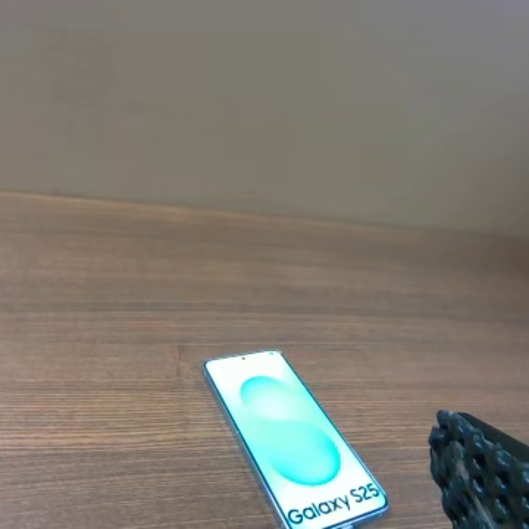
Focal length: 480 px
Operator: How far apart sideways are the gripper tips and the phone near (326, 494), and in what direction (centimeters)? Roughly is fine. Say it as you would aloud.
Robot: Right: six centimetres
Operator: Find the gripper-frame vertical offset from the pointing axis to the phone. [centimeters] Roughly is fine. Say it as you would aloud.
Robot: Down: seventeen centimetres
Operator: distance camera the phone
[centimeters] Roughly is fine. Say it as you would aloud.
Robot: Twenty-eight centimetres
